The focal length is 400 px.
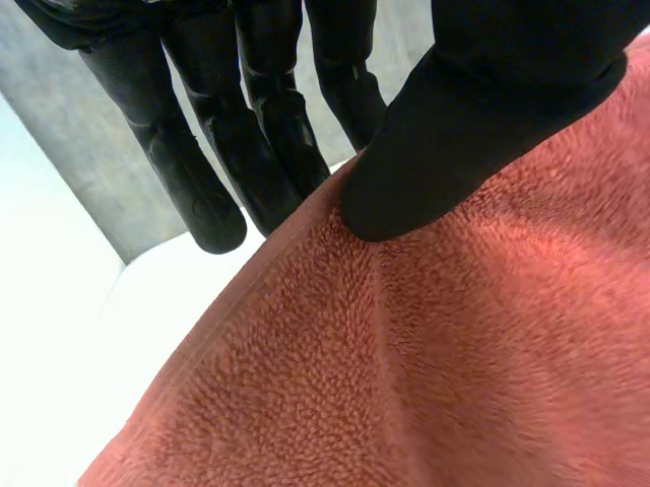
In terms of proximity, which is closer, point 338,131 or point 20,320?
point 20,320

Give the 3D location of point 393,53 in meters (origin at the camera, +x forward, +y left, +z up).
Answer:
(0.641, -0.109, 0.313)

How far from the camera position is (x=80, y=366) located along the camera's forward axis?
0.426 m

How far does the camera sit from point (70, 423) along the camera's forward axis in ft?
1.136

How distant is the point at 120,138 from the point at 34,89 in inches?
4.83

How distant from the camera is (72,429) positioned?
0.339 m

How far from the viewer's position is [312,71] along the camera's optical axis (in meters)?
0.624

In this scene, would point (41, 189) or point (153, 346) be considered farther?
point (41, 189)

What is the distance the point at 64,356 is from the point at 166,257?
0.218 m

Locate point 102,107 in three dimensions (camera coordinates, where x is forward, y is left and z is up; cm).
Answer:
(58.5, 33.1, 20.7)

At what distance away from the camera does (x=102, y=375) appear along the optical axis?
39.3 cm

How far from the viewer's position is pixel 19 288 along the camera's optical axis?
1.374 ft

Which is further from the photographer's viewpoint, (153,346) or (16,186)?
(16,186)

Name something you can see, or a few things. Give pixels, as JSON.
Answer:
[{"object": "towel", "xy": [427, 366]}]

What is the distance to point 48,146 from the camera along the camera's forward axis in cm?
58.9

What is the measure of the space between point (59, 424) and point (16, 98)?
1.532 ft

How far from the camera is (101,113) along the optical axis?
1.926 feet

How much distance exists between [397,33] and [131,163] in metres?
0.469
